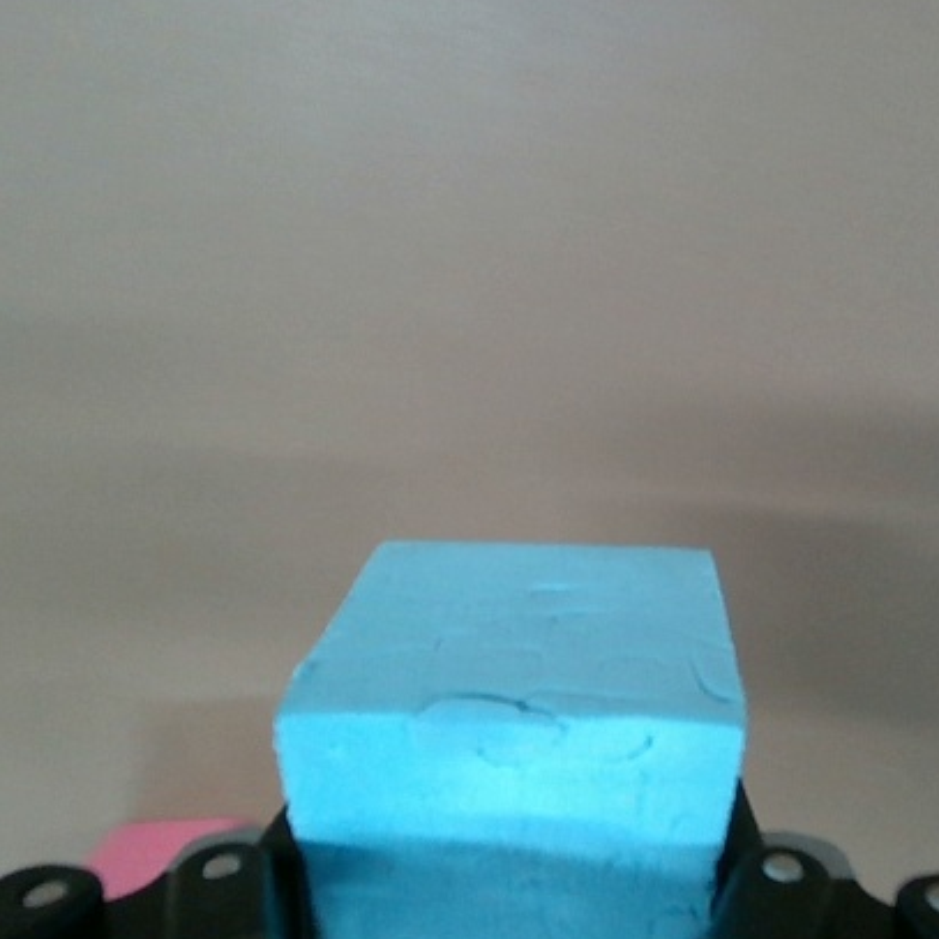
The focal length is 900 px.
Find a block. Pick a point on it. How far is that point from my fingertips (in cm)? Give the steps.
Where the fingertips would meet: at (535, 783), depth ≈ 16.4 cm
Block: at (508, 725), depth ≈ 11.0 cm
Forward = object depth − fingertip depth = 11.0 − 16.4 = -5.4 cm
Right of the fingertips ≈ 0.0 cm
Down from the fingertips ≈ -2.7 cm
Total distance = √(forward² + right² + down²) = √((-5.4)² + 0.0² + (-2.7)²) = 6.0 cm
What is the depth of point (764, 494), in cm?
32.6
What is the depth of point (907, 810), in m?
0.354
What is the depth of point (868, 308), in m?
0.304
